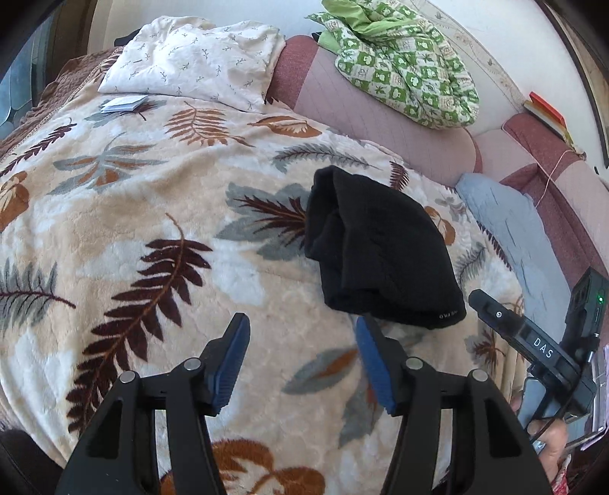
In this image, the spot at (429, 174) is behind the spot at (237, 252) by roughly 40.9 centimetres.
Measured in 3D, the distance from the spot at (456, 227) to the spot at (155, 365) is 60.1 centimetres.
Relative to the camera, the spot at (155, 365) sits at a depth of 12.5 centimetres.
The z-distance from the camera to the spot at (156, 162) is 22.9 centimetres.
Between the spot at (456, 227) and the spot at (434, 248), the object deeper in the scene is the spot at (456, 227).
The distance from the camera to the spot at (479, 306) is 16.0 centimetres.
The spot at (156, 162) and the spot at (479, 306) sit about 37.8 centimetres from each other.
